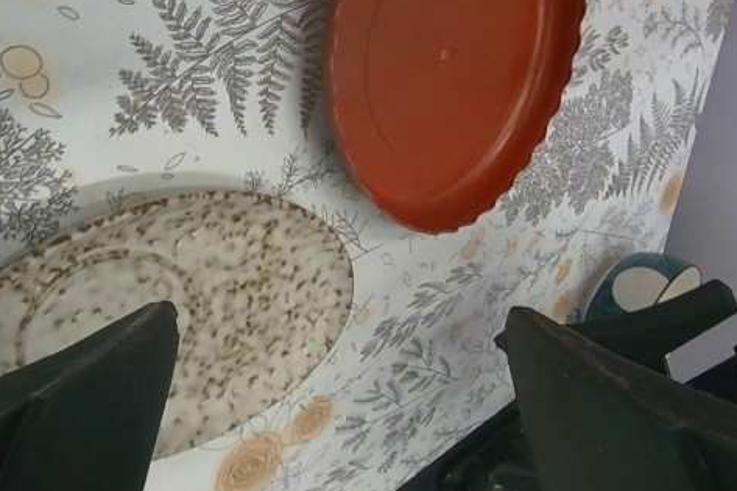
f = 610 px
Is the gap between the fingertips and the red-brown plate at (454, 30) smaller than 100 mm?
A. No
B. Yes
A. No
Is the gap between the fingertips and the speckled beige plate at (253, 270) smaller than 50 mm?
A. No
B. Yes
A. No
